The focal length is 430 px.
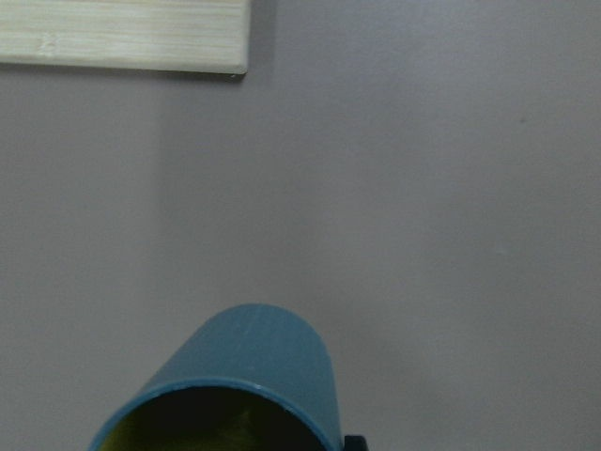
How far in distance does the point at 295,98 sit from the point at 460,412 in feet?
0.857

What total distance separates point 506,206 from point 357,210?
106 millimetres

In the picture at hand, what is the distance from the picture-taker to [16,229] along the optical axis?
0.341 metres

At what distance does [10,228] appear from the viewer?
13.43 inches

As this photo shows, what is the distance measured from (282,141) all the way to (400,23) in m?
0.117

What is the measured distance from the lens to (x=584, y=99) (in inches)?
11.79

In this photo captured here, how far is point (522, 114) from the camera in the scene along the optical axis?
0.304 meters

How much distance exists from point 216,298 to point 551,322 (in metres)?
0.246

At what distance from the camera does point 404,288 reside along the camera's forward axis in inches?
12.56

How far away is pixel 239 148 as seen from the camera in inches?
12.66

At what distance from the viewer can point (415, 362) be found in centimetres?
32.2

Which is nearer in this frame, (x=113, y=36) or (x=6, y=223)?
(x=113, y=36)

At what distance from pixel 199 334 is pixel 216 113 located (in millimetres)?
200

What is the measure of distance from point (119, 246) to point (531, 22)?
0.340 meters

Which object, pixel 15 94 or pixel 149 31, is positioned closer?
pixel 149 31

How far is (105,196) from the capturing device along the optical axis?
33.3 centimetres

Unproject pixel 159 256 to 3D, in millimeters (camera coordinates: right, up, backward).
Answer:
(-109, -24, -333)

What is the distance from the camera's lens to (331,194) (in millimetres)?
318

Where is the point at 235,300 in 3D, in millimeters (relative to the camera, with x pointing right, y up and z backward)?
(-51, -58, -330)

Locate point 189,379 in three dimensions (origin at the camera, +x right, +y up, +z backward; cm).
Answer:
(-3.2, -4.4, -12.3)

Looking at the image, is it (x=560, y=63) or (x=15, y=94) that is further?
(x=15, y=94)
